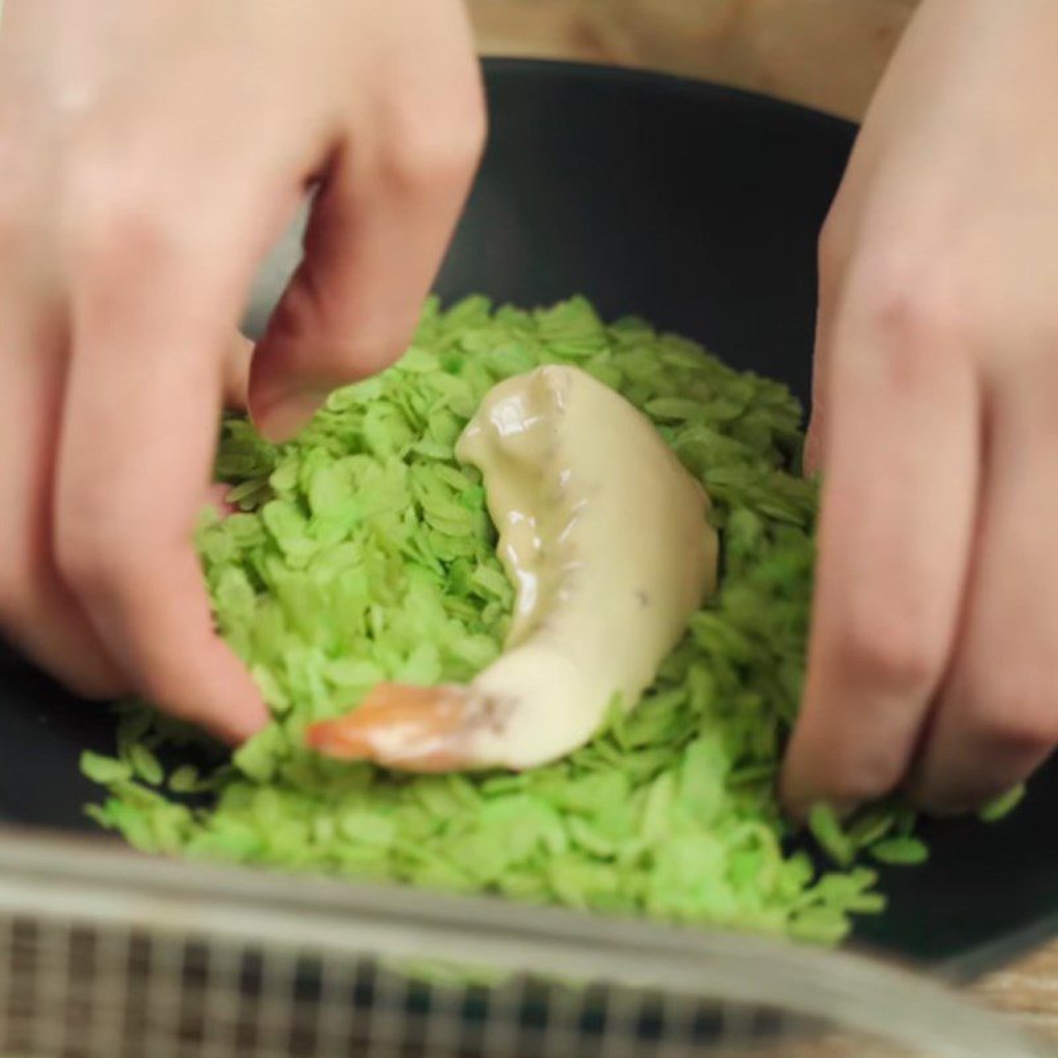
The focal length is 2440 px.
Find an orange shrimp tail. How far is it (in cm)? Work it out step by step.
Pixel: (401, 730)
Edges: (306, 735), (467, 726)
Apparent size = sqrt((467 - 306)^2 + (735 - 726)^2) = 161 px
Actual size: about 2.6 cm
Distance = focal length * actual size / apparent size = 2440 * 2.6 / 161 = 39.4 cm
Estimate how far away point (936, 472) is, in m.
0.37
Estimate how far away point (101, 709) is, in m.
0.43
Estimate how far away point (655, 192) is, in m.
0.55
